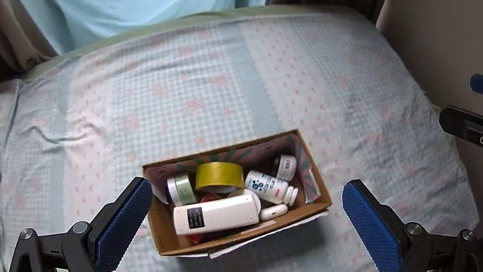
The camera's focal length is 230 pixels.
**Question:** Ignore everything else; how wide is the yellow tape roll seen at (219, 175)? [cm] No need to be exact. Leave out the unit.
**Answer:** 5

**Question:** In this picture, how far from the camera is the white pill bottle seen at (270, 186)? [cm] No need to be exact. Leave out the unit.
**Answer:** 44

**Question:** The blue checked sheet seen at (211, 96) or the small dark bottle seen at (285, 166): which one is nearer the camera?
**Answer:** small dark bottle

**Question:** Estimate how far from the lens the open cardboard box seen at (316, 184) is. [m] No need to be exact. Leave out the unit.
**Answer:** 0.41

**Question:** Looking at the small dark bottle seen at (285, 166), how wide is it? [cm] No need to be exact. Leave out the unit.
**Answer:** 5

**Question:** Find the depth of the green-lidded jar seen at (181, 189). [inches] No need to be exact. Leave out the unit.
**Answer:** 16

